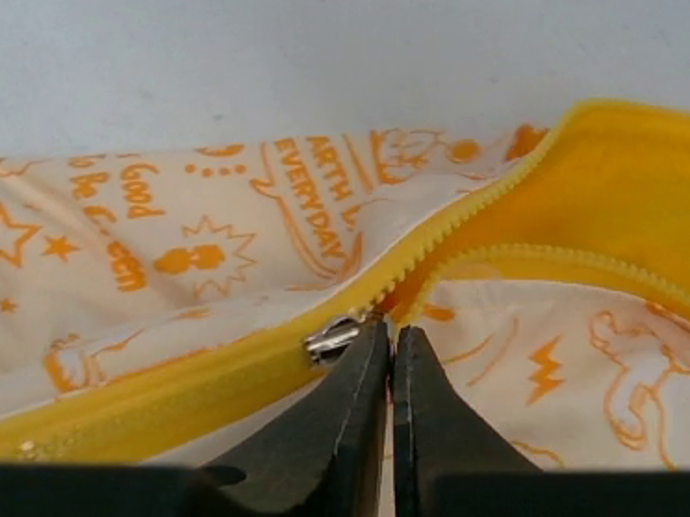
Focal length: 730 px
Operator: Find the depth of point <271, 219>. (Unit: centimetres) A rough figure will do.
Robot: 28 cm
Operator: Compare the depth of point <371, 378> and point <156, 453>; which is closer to the camera?
Robot: point <371, 378>
Operator: how far between point <663, 167> and point <156, 353>
(Unit: centimetres) A rough figure will do.
Robot: 17 cm
Operator: Point <496, 78>: more than 10 cm from the lens or not? True or false?
Robot: true
Operator: 10 cm: is point <453, 358> farther than that from the camera? True or false?
Robot: true
